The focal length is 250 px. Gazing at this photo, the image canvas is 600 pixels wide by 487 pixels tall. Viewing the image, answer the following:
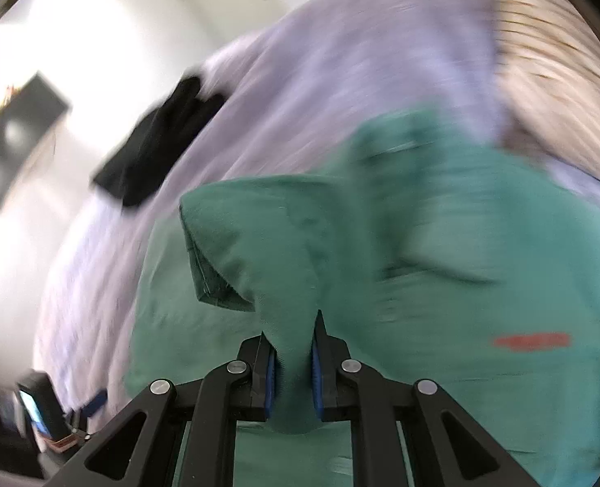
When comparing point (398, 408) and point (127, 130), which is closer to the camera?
point (398, 408)

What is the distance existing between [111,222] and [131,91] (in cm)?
156.1

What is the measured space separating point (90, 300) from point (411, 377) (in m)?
0.529

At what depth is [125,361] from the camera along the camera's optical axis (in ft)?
0.784

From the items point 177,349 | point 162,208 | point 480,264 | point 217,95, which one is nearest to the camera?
point 480,264

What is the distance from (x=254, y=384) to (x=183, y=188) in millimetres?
338

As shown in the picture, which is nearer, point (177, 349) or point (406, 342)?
point (406, 342)

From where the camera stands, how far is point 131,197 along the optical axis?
41.8 cm

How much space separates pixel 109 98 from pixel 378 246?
1924mm

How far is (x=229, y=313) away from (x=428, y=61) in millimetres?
402

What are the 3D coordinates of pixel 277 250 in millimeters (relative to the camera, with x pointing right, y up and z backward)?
(-10, -3, -111)

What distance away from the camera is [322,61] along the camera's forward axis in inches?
14.35

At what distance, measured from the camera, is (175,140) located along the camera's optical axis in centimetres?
41.0

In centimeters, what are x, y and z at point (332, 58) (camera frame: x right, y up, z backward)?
(6.1, 32.7, -35.1)

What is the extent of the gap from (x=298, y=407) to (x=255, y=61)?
0.572 meters

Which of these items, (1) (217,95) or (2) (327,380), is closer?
(2) (327,380)

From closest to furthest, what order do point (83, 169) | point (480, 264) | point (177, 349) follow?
point (480, 264) → point (177, 349) → point (83, 169)

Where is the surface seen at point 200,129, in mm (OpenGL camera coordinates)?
(-187, 218, -414)

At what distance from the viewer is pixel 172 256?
10.77 inches

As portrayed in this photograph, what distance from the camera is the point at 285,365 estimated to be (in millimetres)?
88

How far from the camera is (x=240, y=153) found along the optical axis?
0.346 m

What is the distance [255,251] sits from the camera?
0.107 m

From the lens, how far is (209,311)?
0.760 ft
